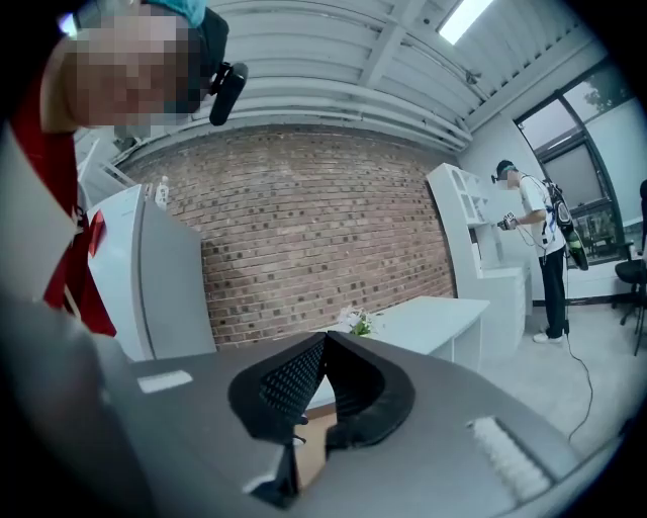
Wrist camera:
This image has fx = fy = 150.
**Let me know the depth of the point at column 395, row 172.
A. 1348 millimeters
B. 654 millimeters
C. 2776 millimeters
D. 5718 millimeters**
A.

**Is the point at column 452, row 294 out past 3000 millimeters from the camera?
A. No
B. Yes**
A.

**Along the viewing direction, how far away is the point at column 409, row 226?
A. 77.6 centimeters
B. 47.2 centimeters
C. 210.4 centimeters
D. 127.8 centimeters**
D.

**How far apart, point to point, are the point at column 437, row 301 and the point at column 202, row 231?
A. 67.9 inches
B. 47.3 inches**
A.

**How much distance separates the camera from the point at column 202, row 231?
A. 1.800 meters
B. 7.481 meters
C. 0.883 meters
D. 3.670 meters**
C.

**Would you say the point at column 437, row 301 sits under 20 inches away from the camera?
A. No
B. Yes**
A.

